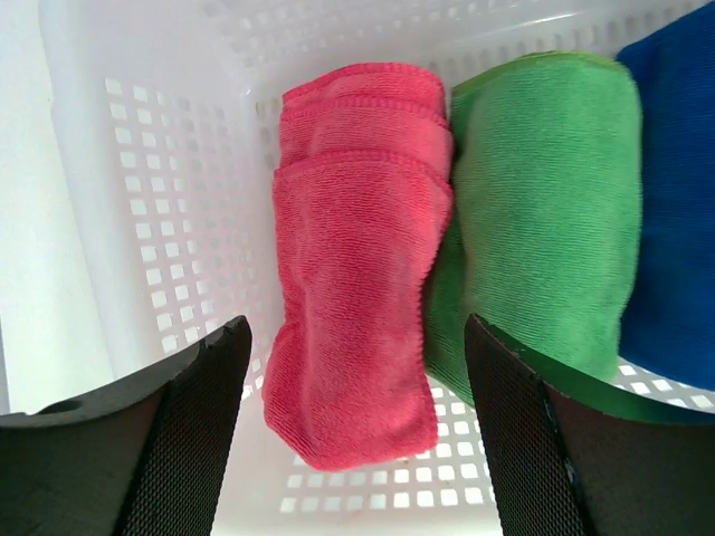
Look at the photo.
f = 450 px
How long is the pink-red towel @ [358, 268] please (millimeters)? About 181 millimeters.
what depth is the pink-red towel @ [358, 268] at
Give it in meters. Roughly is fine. About 0.20 meters.
